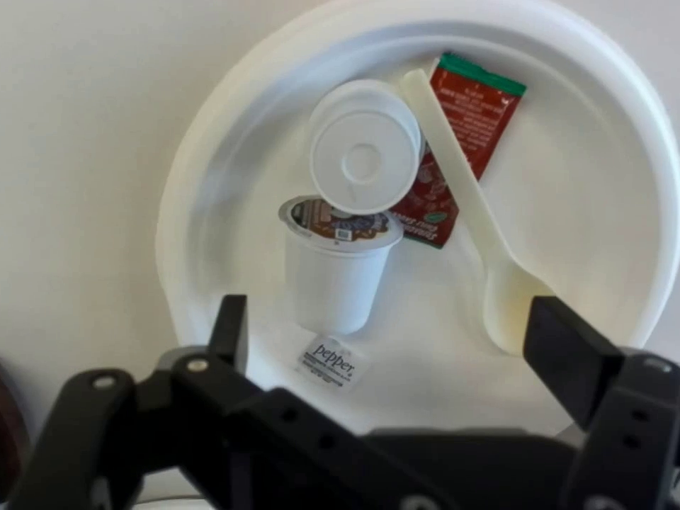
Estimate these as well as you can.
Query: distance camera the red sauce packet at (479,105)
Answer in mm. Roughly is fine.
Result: 210 mm or so.
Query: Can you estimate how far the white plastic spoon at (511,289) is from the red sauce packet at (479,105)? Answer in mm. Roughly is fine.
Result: Just about 84 mm.
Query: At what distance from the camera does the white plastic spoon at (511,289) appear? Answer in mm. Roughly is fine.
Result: Approximately 237 mm.
